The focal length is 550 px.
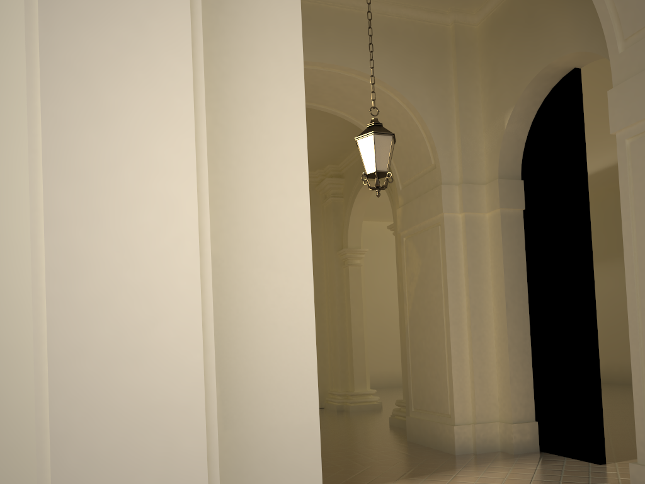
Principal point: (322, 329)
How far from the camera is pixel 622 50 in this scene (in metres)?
5.22

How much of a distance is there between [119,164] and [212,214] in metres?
0.57

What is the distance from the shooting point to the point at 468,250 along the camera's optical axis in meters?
8.22

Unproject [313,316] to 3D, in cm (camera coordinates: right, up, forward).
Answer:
(-4, 7, 273)

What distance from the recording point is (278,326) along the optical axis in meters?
2.67

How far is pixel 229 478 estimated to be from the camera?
2.56 meters

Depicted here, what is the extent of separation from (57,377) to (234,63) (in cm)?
169

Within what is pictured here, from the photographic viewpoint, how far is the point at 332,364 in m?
15.3

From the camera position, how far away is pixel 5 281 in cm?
354

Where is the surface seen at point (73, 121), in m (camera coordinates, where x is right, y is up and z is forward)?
(-0.92, 0.77, 2.04)

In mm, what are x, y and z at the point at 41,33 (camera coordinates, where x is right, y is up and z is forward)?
(-1032, 1089, 2024)

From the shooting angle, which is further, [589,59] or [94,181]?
[589,59]

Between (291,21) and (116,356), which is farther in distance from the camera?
(291,21)

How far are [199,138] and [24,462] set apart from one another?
2510 mm

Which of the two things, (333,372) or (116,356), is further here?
(333,372)

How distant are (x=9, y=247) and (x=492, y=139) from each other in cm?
690

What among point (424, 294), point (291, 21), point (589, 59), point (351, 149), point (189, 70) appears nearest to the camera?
point (189, 70)

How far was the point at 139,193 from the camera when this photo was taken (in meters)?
2.11

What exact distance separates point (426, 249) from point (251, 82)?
20.9ft

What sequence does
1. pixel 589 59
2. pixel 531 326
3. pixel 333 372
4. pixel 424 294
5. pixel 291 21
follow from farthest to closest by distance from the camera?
pixel 333 372, pixel 424 294, pixel 531 326, pixel 589 59, pixel 291 21

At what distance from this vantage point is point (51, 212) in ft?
6.58

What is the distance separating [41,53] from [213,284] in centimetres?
111

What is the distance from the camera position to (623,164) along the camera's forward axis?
5.23 meters
